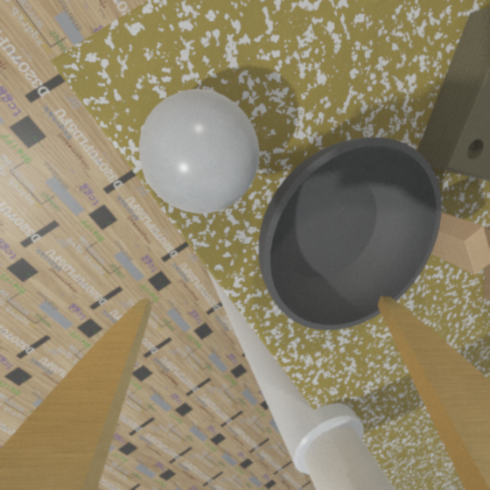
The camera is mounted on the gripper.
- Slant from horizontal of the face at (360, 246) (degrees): 1°
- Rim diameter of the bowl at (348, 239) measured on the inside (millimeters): 135 millimeters
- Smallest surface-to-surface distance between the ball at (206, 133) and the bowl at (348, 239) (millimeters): 20 millimeters
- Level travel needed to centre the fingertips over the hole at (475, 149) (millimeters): 205 millimeters
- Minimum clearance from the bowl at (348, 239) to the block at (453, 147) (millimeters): 21 millimeters
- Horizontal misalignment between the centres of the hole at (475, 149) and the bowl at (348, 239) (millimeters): 119 millimeters
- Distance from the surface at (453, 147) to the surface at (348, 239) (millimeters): 101 millimeters
